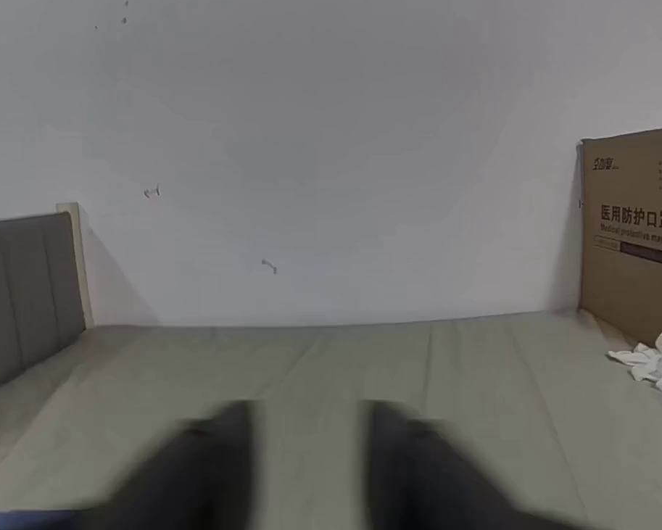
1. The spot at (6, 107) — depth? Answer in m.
The spot at (6, 107) sits about 1.047 meters away.
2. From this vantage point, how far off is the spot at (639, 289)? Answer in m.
I'd say 0.836 meters.
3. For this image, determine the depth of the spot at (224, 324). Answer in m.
Its depth is about 1.173 meters.
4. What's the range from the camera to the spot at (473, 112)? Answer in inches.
Its depth is about 41.1 inches.
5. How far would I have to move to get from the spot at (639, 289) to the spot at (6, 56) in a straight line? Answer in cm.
The distance is about 205.8 centimeters.
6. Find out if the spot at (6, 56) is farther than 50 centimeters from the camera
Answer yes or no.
yes
